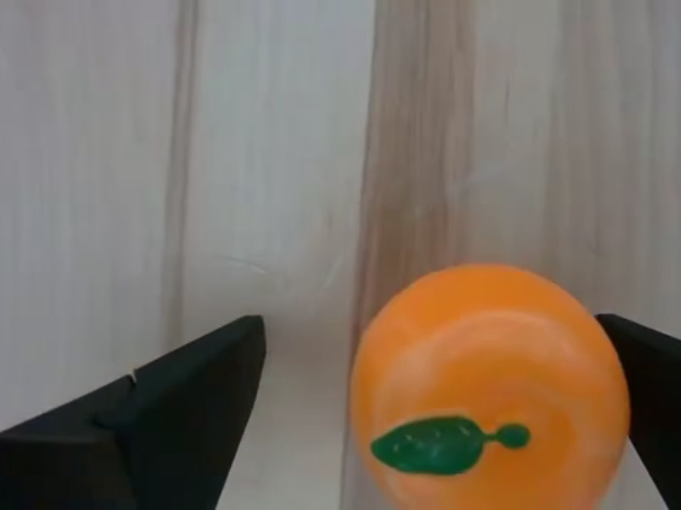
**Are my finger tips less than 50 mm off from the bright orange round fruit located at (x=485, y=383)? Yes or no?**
yes

